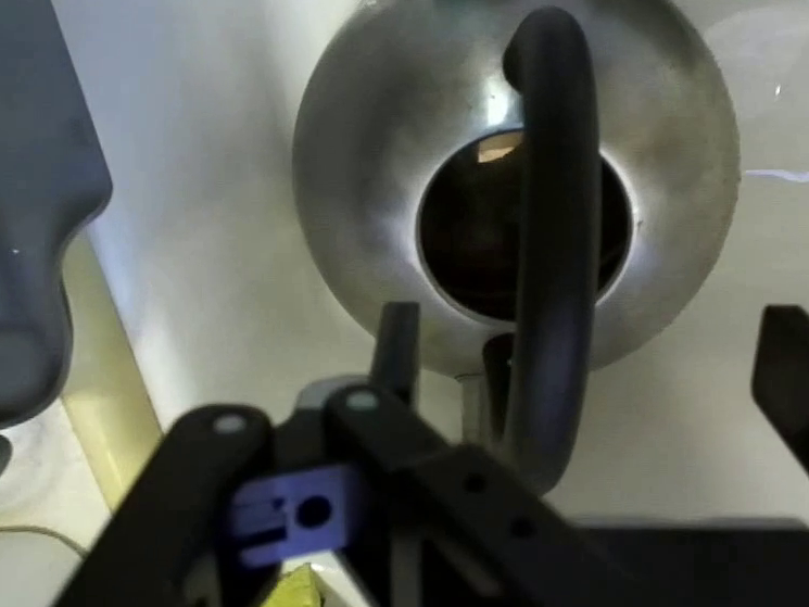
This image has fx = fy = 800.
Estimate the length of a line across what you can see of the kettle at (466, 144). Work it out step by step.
Actual span ≈ 17.2 cm
Endpoints: (329, 44), (684, 304)
Span in the image = √((684 − 329)² + (304 − 44)²) = 440 px
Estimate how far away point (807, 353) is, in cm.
14.2
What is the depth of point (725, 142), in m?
0.303
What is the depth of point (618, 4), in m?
0.288
